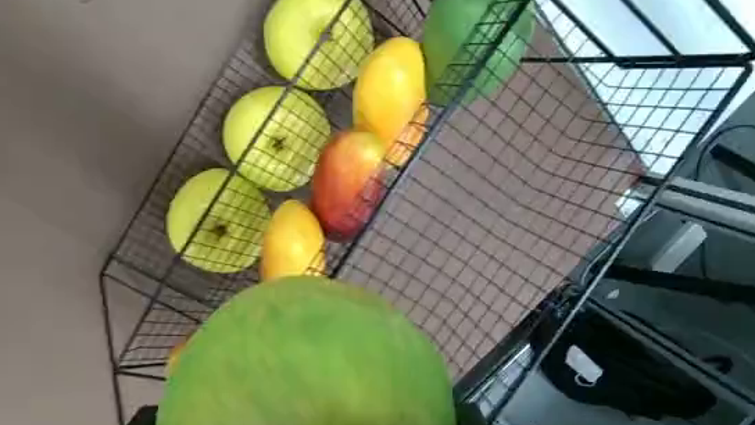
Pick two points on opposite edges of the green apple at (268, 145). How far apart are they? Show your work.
Physical size ≈ 10.2 cm
Endpoints: (252, 181), (295, 89)
Apparent size = √((295 - 252)² + (181 - 89)²) = 102 px
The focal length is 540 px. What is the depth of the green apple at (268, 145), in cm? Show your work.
Distance = focal length · physical size / apparent size = 540 · 10.2 / 102 = 54.0 cm
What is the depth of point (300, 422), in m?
0.108
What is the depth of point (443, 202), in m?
0.699
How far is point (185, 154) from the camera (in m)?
0.609
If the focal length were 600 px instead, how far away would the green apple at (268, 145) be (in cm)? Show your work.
Distance = focal length · physical size / apparent size = 600 · 10.2 / 102 = 60.0 cm
